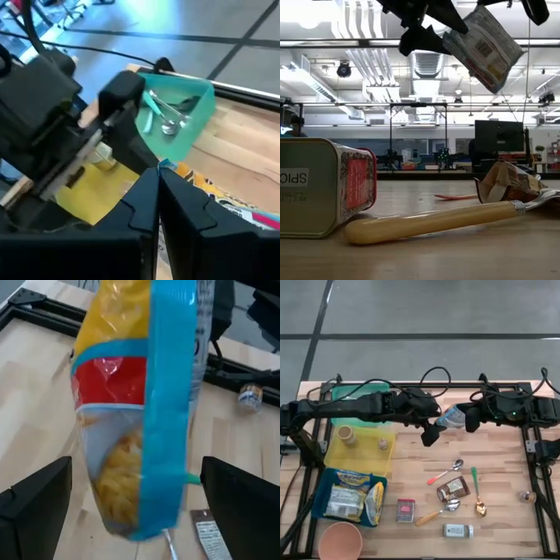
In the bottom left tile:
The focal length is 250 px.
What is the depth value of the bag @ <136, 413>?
7.6 cm
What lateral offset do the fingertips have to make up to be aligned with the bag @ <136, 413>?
0.4 cm to the left
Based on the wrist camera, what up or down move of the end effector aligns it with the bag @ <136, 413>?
3.2 cm up
